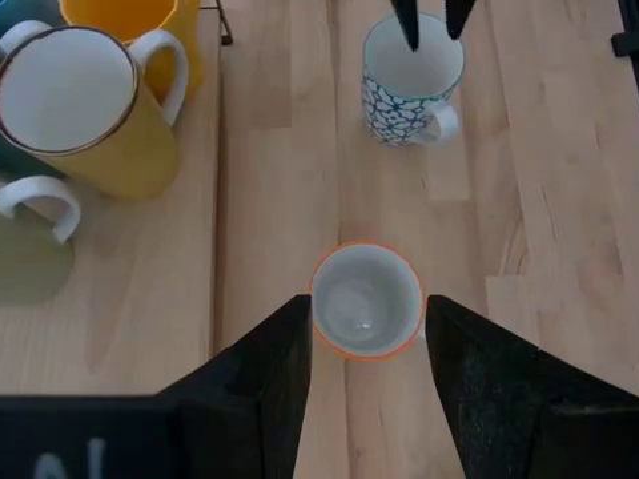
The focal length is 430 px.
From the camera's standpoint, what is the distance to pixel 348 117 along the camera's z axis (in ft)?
1.505

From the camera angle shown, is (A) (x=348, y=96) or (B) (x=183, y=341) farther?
(A) (x=348, y=96)

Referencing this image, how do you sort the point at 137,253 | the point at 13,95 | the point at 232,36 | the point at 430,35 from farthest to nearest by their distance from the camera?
the point at 232,36 → the point at 137,253 → the point at 430,35 → the point at 13,95

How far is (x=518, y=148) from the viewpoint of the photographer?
1.463ft

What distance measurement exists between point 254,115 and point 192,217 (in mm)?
142

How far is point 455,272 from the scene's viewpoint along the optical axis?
414mm

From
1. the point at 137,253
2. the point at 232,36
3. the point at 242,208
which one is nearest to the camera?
the point at 137,253

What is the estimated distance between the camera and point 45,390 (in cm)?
35.1

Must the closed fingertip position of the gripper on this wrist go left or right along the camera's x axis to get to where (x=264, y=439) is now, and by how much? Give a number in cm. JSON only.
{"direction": "left", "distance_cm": 2.2}

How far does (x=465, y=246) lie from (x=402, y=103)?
0.517ft

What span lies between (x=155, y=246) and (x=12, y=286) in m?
0.105

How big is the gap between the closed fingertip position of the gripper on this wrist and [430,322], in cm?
1.4

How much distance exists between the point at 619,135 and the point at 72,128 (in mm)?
511

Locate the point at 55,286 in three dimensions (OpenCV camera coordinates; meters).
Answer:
(-0.217, 0.039, 0.361)

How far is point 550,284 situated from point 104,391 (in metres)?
0.410

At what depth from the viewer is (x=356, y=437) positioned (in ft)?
1.246

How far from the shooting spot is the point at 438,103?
0.345 metres

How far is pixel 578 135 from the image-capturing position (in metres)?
0.448

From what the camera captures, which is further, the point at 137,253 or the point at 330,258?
the point at 137,253

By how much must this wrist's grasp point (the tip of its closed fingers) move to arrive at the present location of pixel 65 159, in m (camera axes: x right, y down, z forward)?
(-0.177, -0.072, 0.172)

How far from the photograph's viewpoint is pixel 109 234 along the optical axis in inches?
15.04

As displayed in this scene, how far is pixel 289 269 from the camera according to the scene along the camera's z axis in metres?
0.418

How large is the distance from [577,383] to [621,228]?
450 mm

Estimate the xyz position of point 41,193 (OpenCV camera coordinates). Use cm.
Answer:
(-18.3, -3.0, 29.0)

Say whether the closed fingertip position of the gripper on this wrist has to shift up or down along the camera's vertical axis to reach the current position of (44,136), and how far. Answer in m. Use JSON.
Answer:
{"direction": "up", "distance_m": 0.086}

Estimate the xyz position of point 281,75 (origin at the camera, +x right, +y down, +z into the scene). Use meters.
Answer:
(-0.041, -0.179, 0.473)
